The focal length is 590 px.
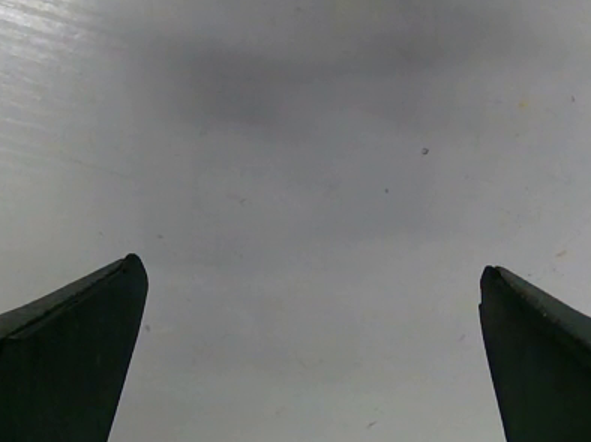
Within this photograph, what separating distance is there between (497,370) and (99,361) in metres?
0.087

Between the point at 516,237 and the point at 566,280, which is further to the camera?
the point at 566,280

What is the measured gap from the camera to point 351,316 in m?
0.283

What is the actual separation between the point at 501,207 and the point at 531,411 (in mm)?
163

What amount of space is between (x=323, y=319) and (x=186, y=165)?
0.106 metres

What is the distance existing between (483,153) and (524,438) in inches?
5.85

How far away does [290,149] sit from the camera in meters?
0.223

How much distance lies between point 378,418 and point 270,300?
120mm

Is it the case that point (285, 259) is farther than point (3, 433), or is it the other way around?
point (285, 259)

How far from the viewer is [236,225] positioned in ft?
0.787

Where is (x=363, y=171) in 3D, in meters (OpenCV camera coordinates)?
(0.028, -0.020, 0.235)

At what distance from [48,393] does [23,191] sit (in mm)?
130

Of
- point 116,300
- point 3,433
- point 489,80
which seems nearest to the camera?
point 3,433

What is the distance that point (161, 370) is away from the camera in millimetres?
282

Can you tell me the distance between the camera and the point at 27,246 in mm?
229

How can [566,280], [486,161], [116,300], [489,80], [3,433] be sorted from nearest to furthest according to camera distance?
[3,433]
[116,300]
[489,80]
[486,161]
[566,280]

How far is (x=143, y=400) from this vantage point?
29.3 centimetres

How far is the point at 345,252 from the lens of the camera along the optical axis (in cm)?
25.8

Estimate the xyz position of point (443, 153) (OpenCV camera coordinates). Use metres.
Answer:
(0.060, -0.028, 0.235)

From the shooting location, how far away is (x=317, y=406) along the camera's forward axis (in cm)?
32.0

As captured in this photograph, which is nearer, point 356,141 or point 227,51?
point 227,51

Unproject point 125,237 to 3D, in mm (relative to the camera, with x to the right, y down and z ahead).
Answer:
(-66, 6, 234)

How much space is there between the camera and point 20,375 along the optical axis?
0.314 feet
